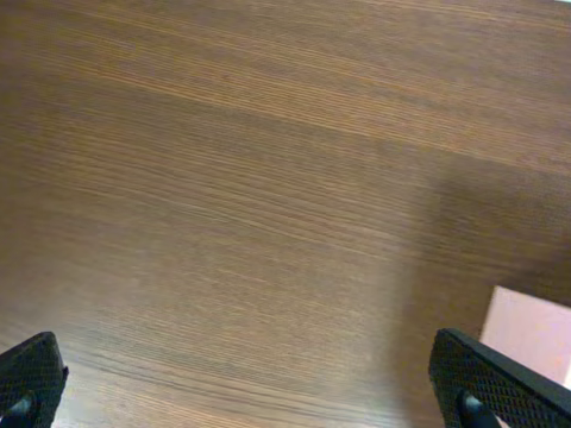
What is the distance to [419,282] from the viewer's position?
0.355 metres

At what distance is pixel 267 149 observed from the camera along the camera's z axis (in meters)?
0.358

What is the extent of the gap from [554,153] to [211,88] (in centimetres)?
31.3

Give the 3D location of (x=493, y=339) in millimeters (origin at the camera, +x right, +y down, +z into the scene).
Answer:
(169, 103, 329)

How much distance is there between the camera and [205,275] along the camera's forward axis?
355 millimetres

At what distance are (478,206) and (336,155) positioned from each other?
0.134m

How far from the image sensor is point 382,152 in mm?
358

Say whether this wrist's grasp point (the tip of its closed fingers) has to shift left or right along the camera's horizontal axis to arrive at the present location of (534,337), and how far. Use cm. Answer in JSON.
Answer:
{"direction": "right", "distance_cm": 18.2}

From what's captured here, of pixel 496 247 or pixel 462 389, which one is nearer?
pixel 462 389

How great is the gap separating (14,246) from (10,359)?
0.350 metres

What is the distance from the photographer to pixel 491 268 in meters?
0.355

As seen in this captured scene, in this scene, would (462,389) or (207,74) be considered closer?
(462,389)

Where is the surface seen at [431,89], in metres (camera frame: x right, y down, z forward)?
(0.130, -0.112, 0.360)

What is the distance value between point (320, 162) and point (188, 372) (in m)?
0.230

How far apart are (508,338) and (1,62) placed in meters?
0.518

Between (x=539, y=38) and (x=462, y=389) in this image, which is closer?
(x=462, y=389)

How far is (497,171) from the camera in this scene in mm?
358

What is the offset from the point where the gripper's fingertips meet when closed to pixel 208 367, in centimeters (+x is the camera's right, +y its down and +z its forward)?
(-6.2, 10.9, 25.8)

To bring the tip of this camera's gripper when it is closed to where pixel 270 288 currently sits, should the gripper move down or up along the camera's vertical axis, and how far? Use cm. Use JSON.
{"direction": "down", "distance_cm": 3.4}

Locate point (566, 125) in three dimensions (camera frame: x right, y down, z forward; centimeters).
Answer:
(24.6, -7.8, 35.9)

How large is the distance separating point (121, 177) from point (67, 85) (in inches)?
4.26

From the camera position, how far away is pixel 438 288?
1.165 ft

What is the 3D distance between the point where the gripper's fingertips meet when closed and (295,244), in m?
0.262

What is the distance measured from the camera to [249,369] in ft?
1.157

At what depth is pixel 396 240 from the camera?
356 millimetres
